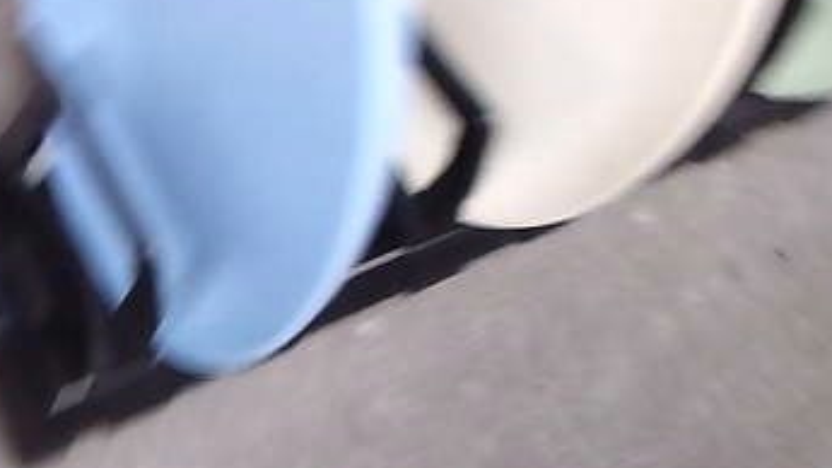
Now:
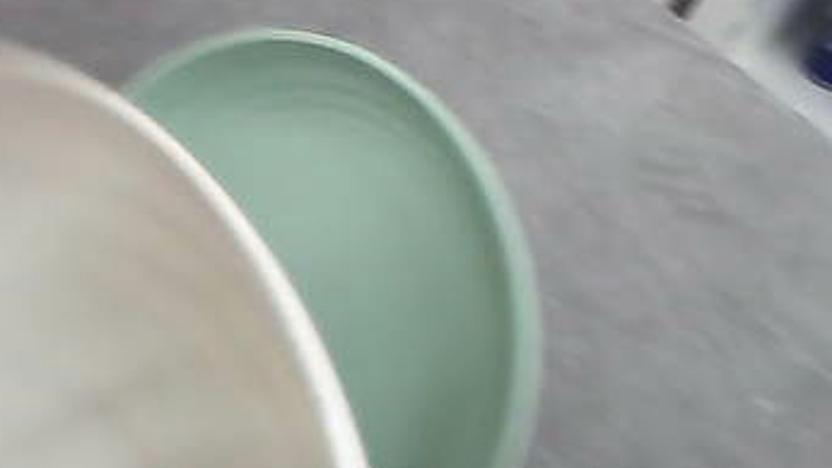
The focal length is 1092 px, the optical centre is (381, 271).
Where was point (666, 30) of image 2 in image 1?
out of view
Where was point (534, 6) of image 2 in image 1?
out of view
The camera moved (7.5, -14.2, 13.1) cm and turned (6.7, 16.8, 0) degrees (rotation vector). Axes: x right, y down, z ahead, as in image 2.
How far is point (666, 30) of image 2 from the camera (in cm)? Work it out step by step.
In image 1: out of view, so can't triangulate
Depth by eye ≈ 82.6 cm
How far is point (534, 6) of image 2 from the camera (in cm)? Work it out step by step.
In image 1: out of view, so can't triangulate
Depth by eye ≈ 78.5 cm
